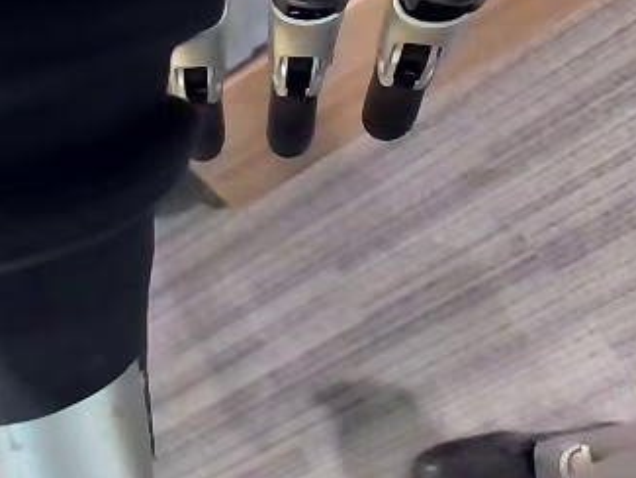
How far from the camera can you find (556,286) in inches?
24.17

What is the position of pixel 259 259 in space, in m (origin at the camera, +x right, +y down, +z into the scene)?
(-0.068, 0.023, 0.695)

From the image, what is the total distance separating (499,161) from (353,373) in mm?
263

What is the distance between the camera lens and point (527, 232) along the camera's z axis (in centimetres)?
63.6

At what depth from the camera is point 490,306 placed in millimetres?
621

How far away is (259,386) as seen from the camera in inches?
25.49

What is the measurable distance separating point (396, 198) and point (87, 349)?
0.626 metres

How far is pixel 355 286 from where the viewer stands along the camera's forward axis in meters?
0.658

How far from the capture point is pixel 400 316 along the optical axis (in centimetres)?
63.8

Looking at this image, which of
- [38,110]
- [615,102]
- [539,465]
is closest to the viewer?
[38,110]

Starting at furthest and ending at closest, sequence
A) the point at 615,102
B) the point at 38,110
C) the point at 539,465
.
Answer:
the point at 615,102 > the point at 539,465 > the point at 38,110

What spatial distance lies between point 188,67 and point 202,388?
57.6cm

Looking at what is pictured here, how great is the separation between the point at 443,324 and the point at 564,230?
0.466 ft

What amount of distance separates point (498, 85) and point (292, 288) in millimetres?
303

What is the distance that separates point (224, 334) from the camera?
2.220 ft

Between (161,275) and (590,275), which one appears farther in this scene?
(161,275)

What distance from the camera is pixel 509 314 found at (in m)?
0.616

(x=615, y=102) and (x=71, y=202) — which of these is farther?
(x=615, y=102)

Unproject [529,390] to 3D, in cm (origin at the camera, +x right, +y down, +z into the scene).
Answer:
(19.1, 14.1, 59.0)

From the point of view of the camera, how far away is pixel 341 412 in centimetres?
62.0

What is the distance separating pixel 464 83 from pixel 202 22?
0.677 metres

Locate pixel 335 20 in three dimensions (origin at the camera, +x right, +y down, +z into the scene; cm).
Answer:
(0.3, -5.3, 15.3)

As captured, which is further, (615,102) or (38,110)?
(615,102)
